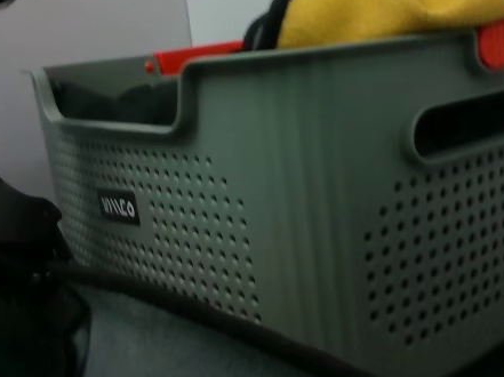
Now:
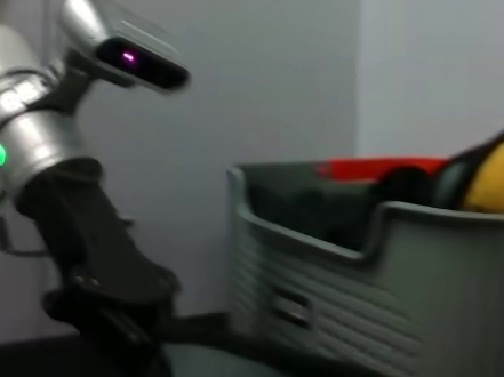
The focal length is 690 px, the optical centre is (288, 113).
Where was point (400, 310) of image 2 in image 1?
[222, 177]
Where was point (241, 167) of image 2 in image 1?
[45, 68]
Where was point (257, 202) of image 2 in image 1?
[64, 101]
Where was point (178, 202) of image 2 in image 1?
out of view
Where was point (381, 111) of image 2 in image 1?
[212, 0]
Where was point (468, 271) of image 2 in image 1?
[284, 116]
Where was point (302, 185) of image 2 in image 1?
[128, 83]
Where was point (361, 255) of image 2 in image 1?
[173, 127]
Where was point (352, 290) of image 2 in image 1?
[172, 169]
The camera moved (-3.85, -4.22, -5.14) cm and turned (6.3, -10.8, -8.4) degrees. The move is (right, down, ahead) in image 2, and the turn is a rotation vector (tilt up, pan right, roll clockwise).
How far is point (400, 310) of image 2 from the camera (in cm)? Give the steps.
In image 1: (222, 177)
Lens distortion: small
Without the rotation = (222, 177) rotated by (-6.3, 10.8, 8.4) degrees = (338, 253)
Disparity in x = 338 − 400 = -62 px
Pixels from centre = 338 − 288 = 50 px
Depth = (focal length × move right − pixels from centre × move ahead) ÷ disparity = (690 × (-3.85) − 50 × (-5.14)) ÷ (-62) = (-2656.5 − (-257)) ÷ (-62) = -2399.5 ÷ (-62) = 38.7 cm
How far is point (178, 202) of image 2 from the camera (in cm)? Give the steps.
In image 1: out of view, so can't triangulate
Depth ≈ 80.2 cm
